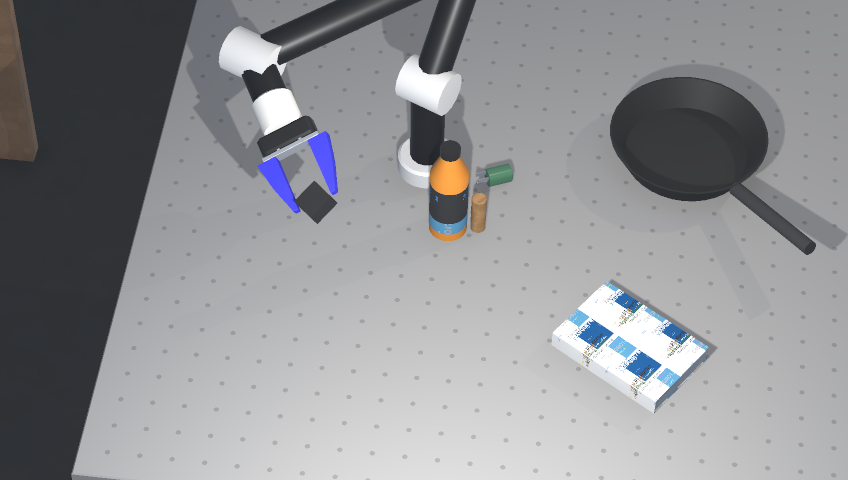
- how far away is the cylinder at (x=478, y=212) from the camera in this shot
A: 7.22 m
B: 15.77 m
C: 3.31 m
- C: 3.31 m
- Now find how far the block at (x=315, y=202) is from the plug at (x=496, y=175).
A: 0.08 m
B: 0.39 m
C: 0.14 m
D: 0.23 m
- B: 0.39 m
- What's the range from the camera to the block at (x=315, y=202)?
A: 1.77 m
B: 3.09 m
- B: 3.09 m
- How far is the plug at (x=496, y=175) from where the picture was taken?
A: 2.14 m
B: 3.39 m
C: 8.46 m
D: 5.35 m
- B: 3.39 m
